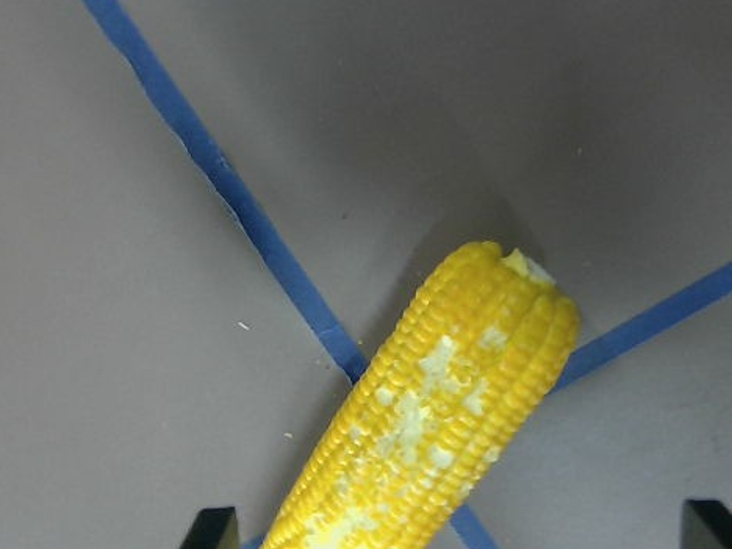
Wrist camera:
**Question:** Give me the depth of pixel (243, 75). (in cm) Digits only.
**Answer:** 24.3

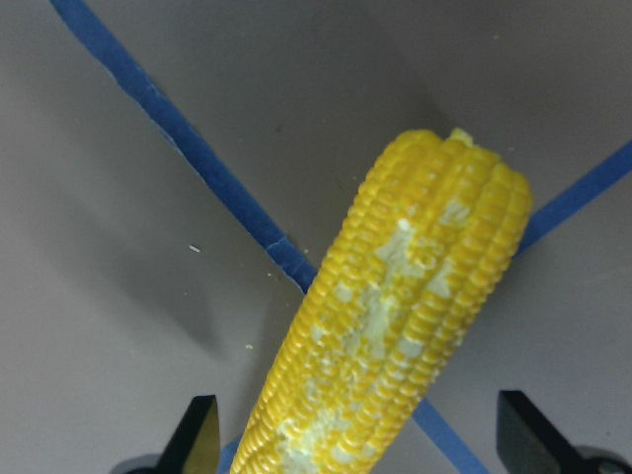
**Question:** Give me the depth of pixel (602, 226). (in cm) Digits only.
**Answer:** 17.7

